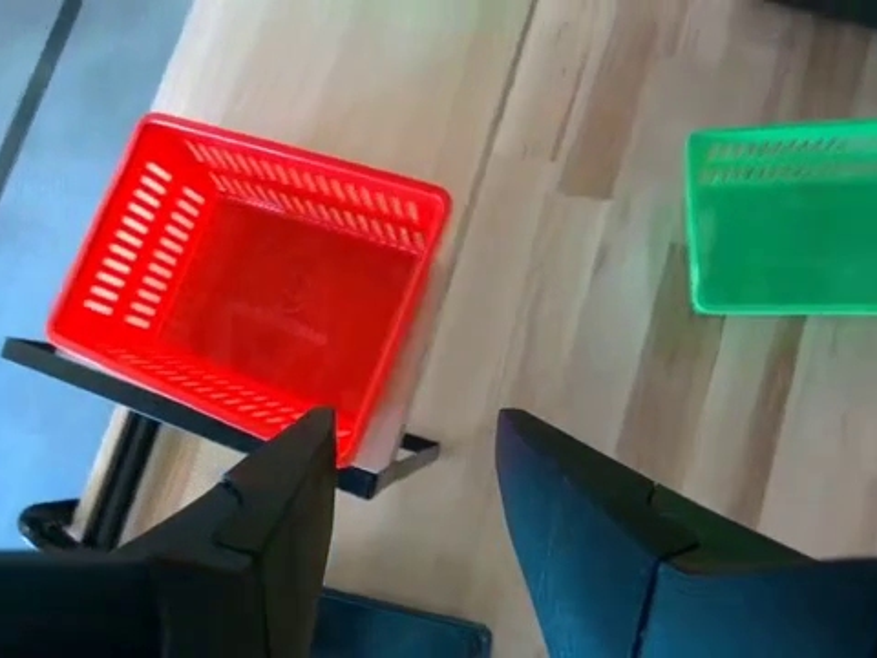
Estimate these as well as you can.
The lateral move that lines the hand up with the green basket near (817, 220) is 0.276 meters to the right.
The horizontal offset in the image from the tool tip to the red basket near (242, 295) is 0.078 meters to the left.
